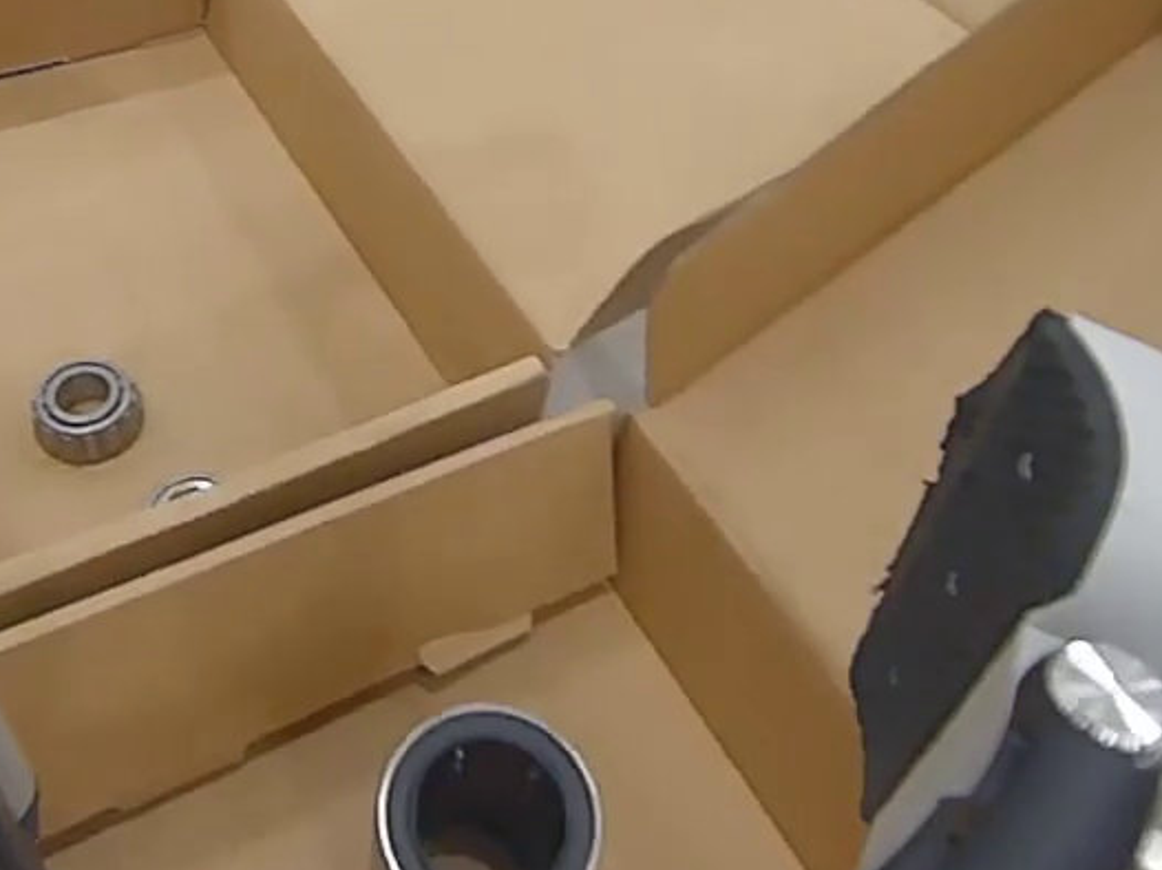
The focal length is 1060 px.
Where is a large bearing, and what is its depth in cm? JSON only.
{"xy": [491, 826], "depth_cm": 26.0}
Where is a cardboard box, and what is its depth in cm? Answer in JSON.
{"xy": [511, 7], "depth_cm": 43.1}
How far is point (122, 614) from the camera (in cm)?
26.5
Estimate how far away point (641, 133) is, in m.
0.381
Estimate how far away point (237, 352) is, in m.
0.406
